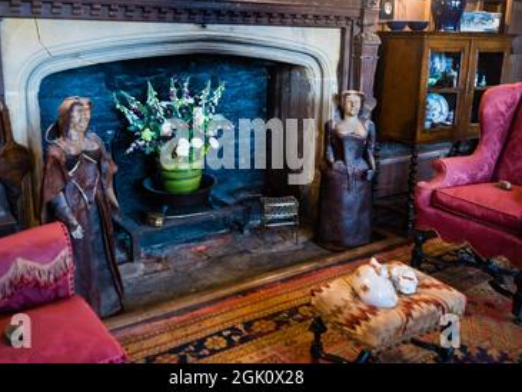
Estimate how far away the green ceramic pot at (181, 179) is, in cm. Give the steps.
Opposite edges: (159, 175), (202, 175)
Actual size ≈ 26.5 cm
Size in the image = 202 - 159 = 43 px
Focal length ≈ 530 px
Distance from the camera = focal length * actual size / size in the image = 530 * 26.5 / 43 = 326.6 cm
